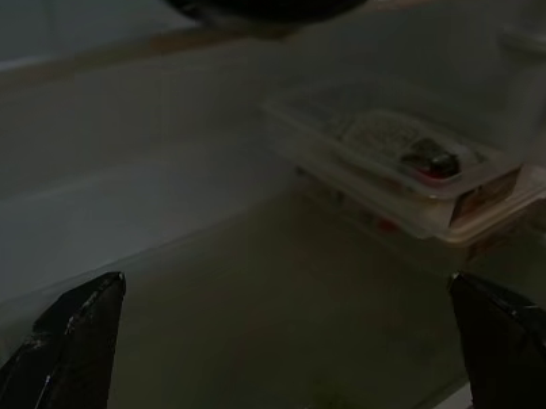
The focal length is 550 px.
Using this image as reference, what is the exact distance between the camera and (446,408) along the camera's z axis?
339mm

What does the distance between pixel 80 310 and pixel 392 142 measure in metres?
0.42

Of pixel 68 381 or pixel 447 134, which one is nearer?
pixel 68 381

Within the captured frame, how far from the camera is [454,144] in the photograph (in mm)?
466

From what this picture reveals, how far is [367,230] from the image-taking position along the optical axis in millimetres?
537

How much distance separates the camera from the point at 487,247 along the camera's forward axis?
47.4 cm

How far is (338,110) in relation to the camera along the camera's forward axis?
20.65 inches

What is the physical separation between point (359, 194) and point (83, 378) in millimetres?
406

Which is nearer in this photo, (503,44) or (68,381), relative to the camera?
(68,381)

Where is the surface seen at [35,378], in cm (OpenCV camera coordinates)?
(-3.2, 2.3, 7.2)

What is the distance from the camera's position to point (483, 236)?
0.45 metres

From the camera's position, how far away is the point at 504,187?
453 millimetres

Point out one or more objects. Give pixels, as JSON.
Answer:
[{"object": "clear plastic food box", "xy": [409, 165]}]

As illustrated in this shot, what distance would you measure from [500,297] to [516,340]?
0.01 meters

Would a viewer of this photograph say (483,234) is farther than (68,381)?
Yes

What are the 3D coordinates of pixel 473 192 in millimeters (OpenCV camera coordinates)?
(153, -9, 429)

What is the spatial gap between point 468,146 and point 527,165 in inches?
2.83

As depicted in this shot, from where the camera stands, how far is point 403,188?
441 mm
